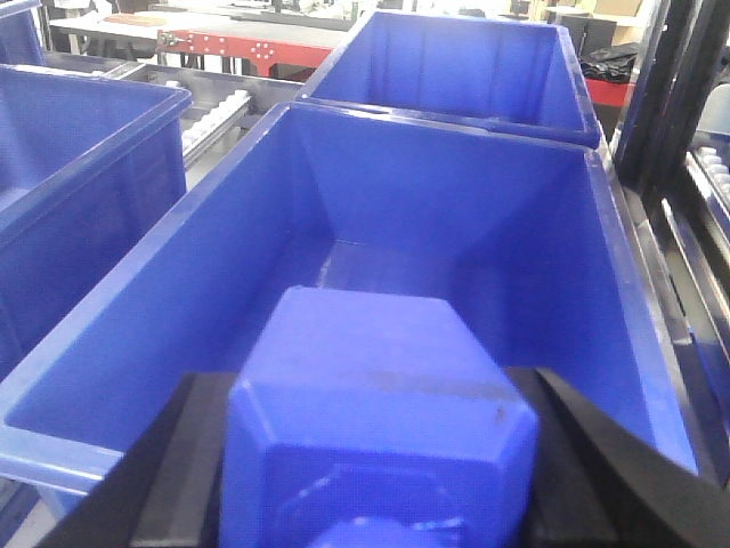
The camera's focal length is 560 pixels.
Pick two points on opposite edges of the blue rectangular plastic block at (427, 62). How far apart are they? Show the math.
Physical size ≈ 35.6 cm
Endpoints: (336, 48), (585, 88)
Size in pixels = sqrt((585 - 336)^2 + (88 - 48)^2) = 252 px
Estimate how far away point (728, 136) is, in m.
1.031
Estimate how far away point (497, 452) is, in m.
0.067
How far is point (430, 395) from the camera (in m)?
0.073
